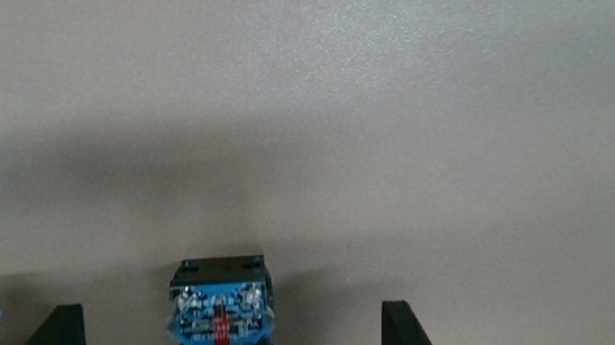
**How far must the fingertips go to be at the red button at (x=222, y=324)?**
1.1 cm

